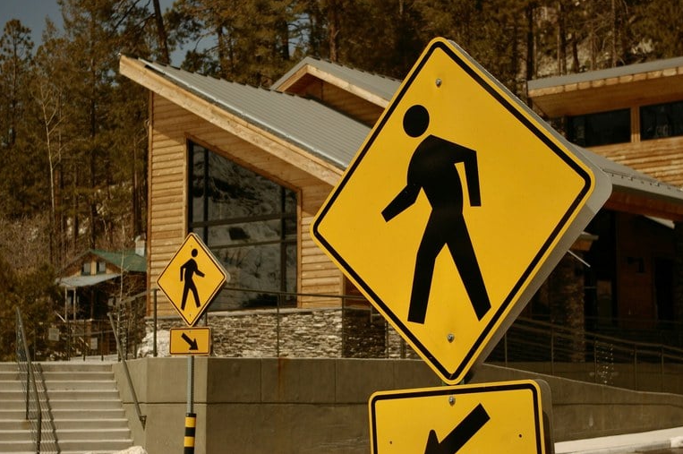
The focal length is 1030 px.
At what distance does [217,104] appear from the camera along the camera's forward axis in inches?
899

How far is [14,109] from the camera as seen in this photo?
68.7 metres

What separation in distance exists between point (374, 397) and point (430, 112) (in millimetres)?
910

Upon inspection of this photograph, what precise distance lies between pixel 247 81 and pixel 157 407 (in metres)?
36.3

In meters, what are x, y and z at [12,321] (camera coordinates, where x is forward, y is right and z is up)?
(23.31, -7.45, -2.13)

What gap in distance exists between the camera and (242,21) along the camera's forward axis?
50413mm

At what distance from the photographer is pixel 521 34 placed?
49469mm

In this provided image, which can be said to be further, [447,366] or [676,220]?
[676,220]

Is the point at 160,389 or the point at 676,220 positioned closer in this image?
the point at 160,389

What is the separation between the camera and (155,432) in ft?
55.2

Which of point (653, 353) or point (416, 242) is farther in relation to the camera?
point (653, 353)

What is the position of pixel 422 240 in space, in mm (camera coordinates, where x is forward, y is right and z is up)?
(3195, 253, -42)

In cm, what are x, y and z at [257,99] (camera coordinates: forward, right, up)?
(2538, -207, 313)

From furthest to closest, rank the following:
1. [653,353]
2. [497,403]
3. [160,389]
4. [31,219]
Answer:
[31,219] > [653,353] > [160,389] > [497,403]

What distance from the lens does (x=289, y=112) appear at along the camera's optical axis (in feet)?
82.4

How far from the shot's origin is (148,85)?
79.3 feet

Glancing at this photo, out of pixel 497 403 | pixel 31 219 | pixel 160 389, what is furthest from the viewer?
pixel 31 219

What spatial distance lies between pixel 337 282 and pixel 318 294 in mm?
1436

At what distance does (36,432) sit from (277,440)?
415cm

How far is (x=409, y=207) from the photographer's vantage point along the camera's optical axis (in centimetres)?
325

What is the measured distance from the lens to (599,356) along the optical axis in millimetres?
23434

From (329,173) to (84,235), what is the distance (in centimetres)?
5106

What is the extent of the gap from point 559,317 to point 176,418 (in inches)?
465
